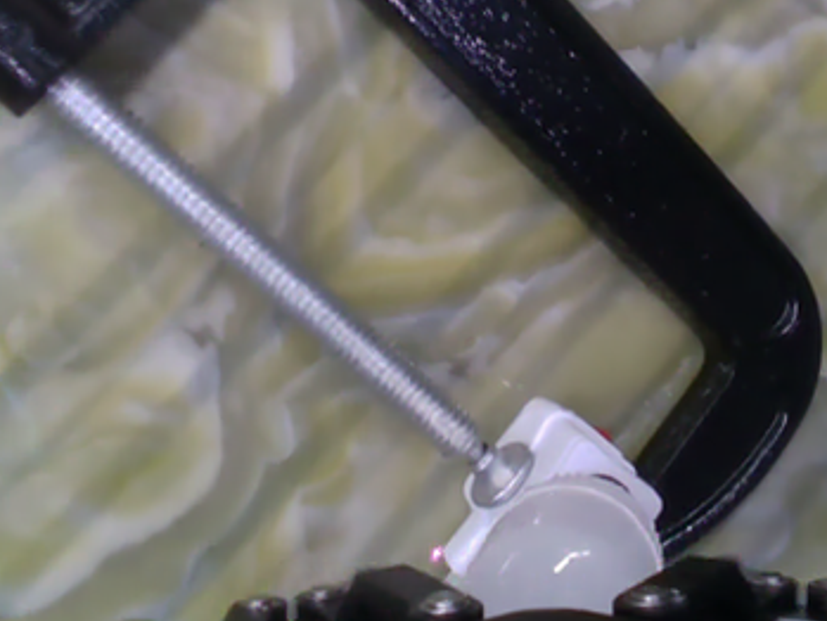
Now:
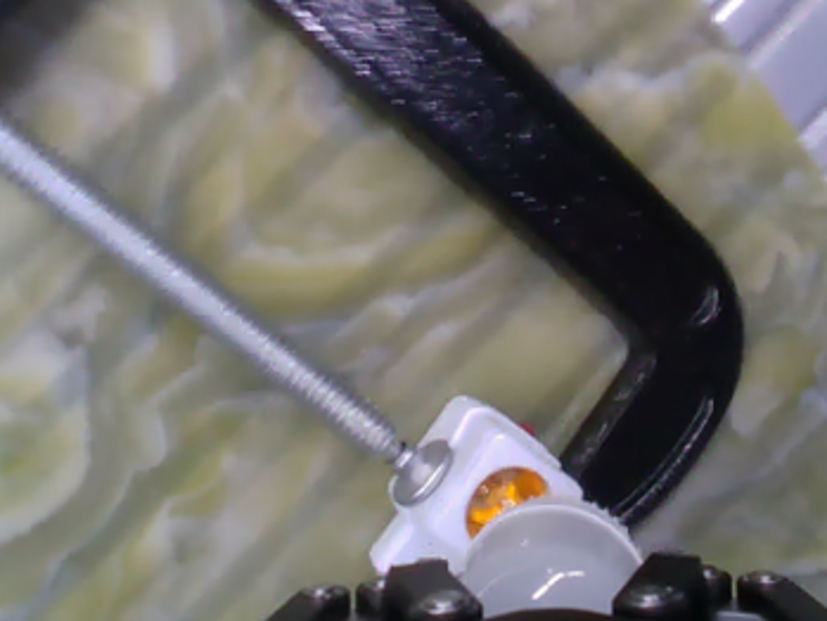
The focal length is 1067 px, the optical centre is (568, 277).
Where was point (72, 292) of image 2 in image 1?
[202, 291]
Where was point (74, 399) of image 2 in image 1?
[207, 396]
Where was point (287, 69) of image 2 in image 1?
[400, 67]
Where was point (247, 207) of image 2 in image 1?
[364, 200]
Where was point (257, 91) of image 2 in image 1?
[373, 88]
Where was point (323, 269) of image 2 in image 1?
[439, 258]
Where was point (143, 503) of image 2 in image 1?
[277, 495]
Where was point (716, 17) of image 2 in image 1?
out of view
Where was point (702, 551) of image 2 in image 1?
[809, 517]
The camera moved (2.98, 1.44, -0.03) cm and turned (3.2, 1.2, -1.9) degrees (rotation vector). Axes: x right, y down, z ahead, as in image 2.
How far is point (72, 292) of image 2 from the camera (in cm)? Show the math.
In image 1: (202, 291)
Lens distortion: small
Corrected for the turn = (202, 291) rotated by (-3.2, -1.2, 1.9) degrees = (175, 338)
Disparity in x = 175 - 72 = 103 px
Pixels from centre = 175 - 568 = -393 px
Depth = (focal length * move right - pixels from centre * move ahead) / disparity = (1067 * 2.98 - (-393) * (-0.03)) / 103 = (3179.66 - 11.79) / 103 = 3167.87 / 103 = 30.8 cm
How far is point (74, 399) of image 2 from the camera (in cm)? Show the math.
In image 1: (207, 396)
Lens distortion: small
Corrected for the turn = (207, 396) rotated by (-3.2, -1.2, 1.9) degrees = (174, 445)
Disparity in x = 174 - 74 = 100 px
Pixels from centre = 174 - 568 = -394 px
Depth = (focal length * move right - pixels from centre * move ahead) / disparity = (1067 * 2.98 - (-394) * (-0.03)) / 100 = (3179.66 - 11.82) / 100 = 3167.84 / 100 = 31.7 cm
